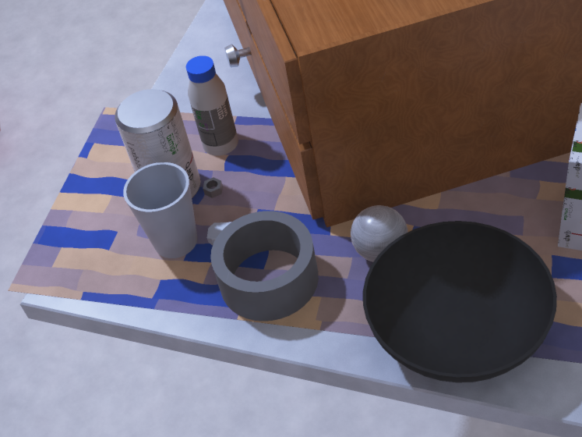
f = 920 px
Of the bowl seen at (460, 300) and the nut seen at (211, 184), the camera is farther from the nut.
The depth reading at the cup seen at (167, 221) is 909 millimeters.
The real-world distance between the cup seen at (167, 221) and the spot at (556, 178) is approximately 408 millimeters.
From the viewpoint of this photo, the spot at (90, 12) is 2851 millimeters away.
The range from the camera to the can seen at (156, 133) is 924 millimeters.
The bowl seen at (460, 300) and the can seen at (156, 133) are 343 millimeters apart.
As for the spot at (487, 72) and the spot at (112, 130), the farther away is the spot at (112, 130).
